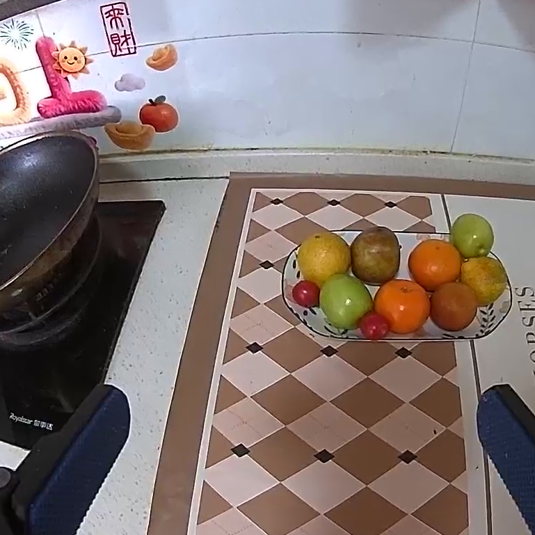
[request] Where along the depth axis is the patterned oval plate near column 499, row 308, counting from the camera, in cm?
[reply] ~46.1 centimeters
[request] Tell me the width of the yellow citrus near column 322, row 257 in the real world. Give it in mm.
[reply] ~61 millimeters
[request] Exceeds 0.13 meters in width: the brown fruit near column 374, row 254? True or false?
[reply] false
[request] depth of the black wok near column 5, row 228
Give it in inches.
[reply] ~20.3 inches
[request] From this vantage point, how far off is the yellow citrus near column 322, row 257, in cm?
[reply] ~46.9 centimeters
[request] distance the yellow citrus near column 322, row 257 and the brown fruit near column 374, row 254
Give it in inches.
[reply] ~2.3 inches
